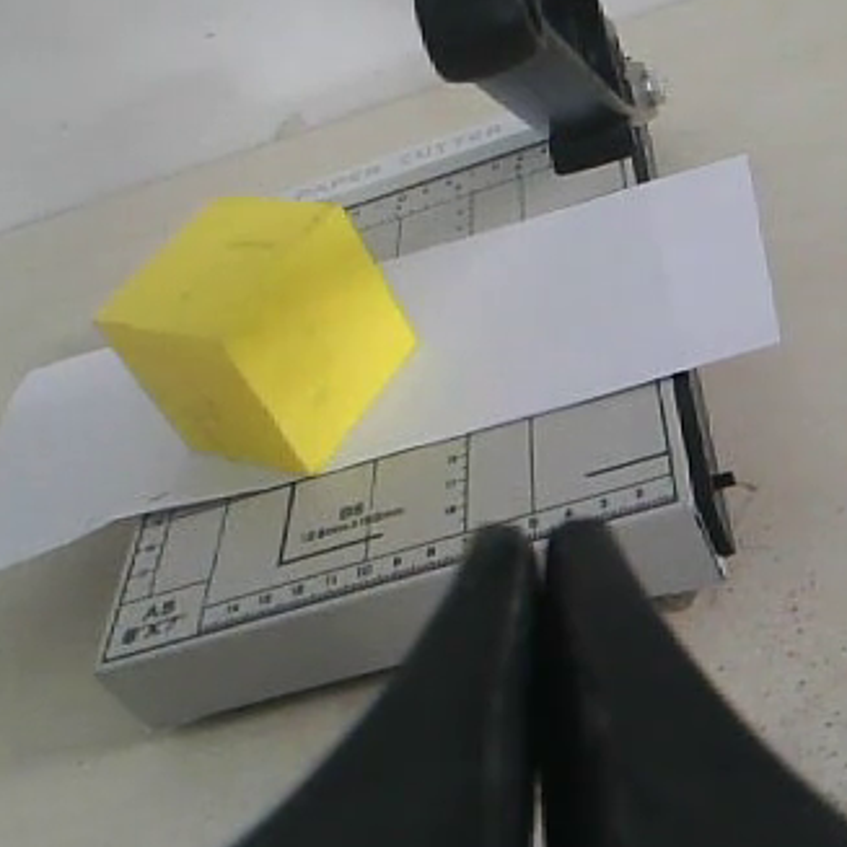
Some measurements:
Confirm or deny: the cube located at (268,325) is wider than 10cm. Yes or no? No
How far is it from the cube located at (268,325) over to the paper located at (576,304)? Report lengths in centimeters. Roughly is fine. 10cm
What's the distance to the cube located at (268,325) from the camera position? Report lengths in centimeters. Roughly is fine. 36cm
What's the depth to the paper located at (576,304)? Report lengths in centimeters. Roughly is fine. 41cm
